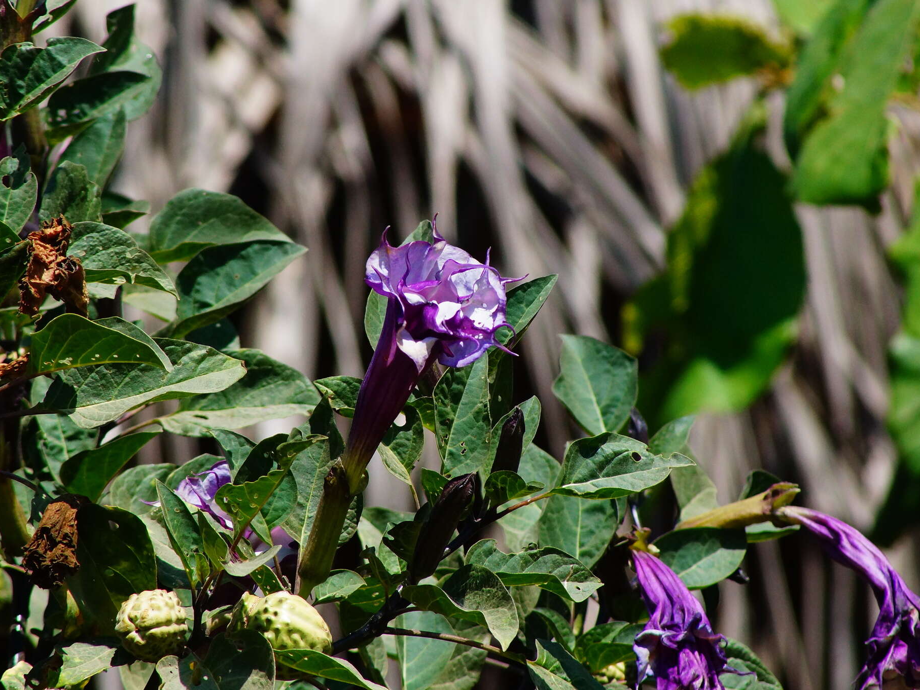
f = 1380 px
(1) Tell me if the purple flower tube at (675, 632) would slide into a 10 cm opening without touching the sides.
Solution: yes
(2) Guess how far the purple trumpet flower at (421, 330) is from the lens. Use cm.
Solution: Looks like 67.3 cm.
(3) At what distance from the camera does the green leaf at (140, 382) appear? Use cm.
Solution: About 68.6 cm from the camera.
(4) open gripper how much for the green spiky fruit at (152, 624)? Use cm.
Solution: The green spiky fruit at (152, 624): about 3.4 cm.
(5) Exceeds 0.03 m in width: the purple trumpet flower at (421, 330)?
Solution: yes
